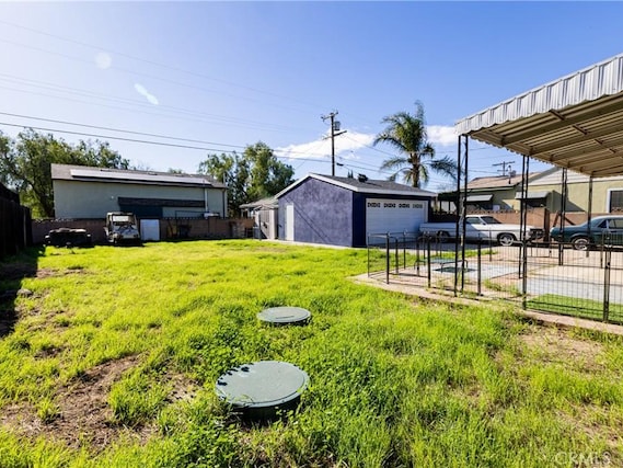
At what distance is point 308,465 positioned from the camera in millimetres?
1839

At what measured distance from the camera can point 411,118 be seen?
65.2 feet

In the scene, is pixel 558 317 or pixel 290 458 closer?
pixel 290 458

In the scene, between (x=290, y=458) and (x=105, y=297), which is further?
(x=105, y=297)

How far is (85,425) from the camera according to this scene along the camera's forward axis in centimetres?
222

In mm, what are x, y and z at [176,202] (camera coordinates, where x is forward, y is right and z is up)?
(24217, -10438, 2457)

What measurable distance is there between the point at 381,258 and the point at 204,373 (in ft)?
27.4

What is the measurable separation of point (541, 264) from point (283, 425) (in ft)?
30.1

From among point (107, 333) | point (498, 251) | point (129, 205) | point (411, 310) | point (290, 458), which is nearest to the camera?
point (290, 458)

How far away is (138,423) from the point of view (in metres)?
2.24

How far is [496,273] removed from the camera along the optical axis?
7287 mm

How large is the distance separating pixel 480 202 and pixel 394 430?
23366 millimetres

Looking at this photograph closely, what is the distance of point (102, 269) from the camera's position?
8.89 m

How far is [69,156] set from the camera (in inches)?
1156

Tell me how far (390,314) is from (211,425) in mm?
3059

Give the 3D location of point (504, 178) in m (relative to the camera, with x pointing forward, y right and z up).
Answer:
(24.06, 14.95, 4.32)

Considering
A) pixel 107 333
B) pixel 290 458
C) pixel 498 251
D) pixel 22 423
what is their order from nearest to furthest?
pixel 290 458 → pixel 22 423 → pixel 107 333 → pixel 498 251

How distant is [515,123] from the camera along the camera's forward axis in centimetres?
485

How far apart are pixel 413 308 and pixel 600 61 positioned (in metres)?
3.64

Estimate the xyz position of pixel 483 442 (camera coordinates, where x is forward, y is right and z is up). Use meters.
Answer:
(1.91, 1.06, -1.28)

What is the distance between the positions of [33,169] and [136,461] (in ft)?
117

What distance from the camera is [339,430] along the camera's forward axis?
201cm

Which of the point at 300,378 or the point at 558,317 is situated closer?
the point at 300,378
